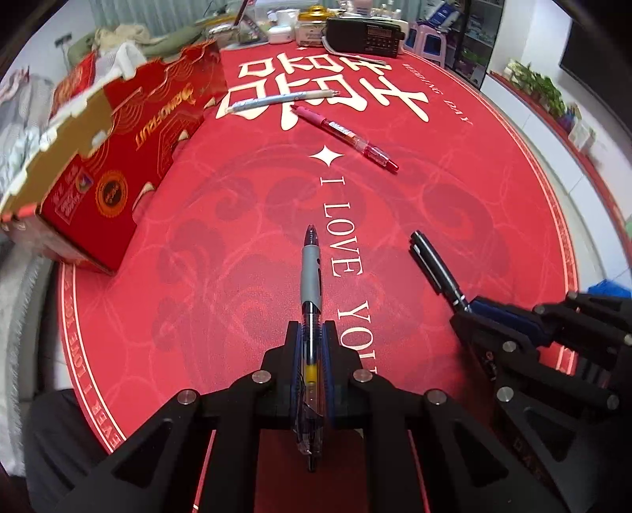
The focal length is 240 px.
Work out how far the red pen at (348,133) is from the camera's viewpoint.
The depth at the red pen at (348,133) is 19.0 centimeters.

Work out how far the white-blue pen at (276,98) is from the camera's viewpoint.
The depth at the white-blue pen at (276,98) is 23.0 centimeters.

Work out how far the red round mat at (236,220) is from the camera's viewpoint.
The depth at the red round mat at (236,220) is 16.1 centimeters.

Work out how far the black marker at (432,260) is from the camera's viewpoint.
The depth at the black marker at (432,260) is 13.7 centimeters.

Work out how far the open red cardboard box at (118,157) is from the camera's viewpoint.
The depth at the open red cardboard box at (118,157) is 12.3 centimeters.

